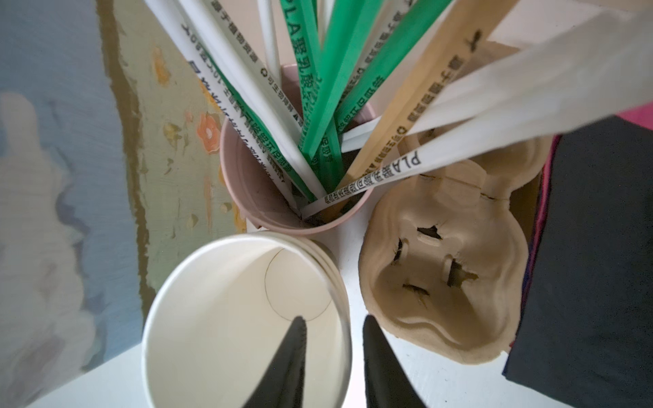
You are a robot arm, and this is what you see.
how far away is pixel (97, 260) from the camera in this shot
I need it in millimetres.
101 mm
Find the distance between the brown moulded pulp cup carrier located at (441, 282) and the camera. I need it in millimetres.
188 mm
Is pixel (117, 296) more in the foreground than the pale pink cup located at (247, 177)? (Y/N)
Y
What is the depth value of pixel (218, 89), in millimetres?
105 mm
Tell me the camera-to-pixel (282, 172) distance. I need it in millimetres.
172 mm
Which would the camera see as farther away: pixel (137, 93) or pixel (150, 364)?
pixel (137, 93)
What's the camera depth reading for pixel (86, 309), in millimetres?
97 mm
